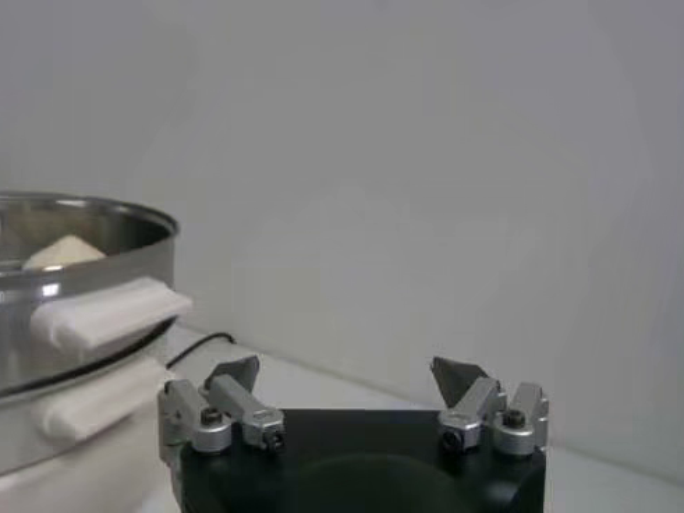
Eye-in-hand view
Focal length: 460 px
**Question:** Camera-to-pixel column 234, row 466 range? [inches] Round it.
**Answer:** 5

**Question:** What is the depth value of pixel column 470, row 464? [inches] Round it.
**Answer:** 6

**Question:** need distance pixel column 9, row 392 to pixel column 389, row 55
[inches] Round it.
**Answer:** 18

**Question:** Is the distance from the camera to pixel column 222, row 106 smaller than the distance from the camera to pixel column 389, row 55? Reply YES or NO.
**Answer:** NO

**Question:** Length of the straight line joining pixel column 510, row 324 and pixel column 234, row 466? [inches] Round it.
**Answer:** 17

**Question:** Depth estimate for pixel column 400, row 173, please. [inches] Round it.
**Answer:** 21

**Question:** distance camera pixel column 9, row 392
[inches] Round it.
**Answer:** 10

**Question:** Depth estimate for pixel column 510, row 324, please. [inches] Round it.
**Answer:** 20

